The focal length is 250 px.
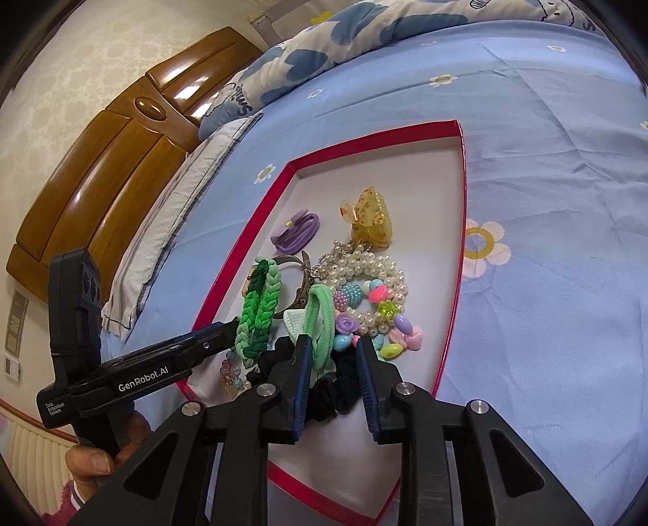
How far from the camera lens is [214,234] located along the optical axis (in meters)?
0.364

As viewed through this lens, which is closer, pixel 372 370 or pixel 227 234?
pixel 372 370

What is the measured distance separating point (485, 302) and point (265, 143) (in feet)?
1.686

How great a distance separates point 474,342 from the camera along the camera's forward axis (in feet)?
0.366

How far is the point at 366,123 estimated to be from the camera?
28.7cm

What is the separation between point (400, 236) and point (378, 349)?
0.083 metres

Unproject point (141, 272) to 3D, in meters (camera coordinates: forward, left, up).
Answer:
(0.451, 0.425, 0.014)

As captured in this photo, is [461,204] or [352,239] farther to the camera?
[352,239]

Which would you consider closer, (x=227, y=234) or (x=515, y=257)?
(x=515, y=257)

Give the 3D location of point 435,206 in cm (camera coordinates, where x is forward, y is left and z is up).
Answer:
(16.8, -7.8, 5.4)

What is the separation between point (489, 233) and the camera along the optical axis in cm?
13.5

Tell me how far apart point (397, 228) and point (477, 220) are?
60mm

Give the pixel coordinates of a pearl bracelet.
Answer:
(364, 274)

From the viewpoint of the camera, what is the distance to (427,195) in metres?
0.177

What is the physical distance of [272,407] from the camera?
0.242 ft

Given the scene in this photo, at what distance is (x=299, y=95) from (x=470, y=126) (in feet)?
1.855

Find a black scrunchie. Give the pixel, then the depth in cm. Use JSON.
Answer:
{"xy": [335, 388], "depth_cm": 12.0}

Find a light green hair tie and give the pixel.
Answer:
(322, 324)

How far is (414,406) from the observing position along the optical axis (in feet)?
0.223

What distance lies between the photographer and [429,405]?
0.223ft
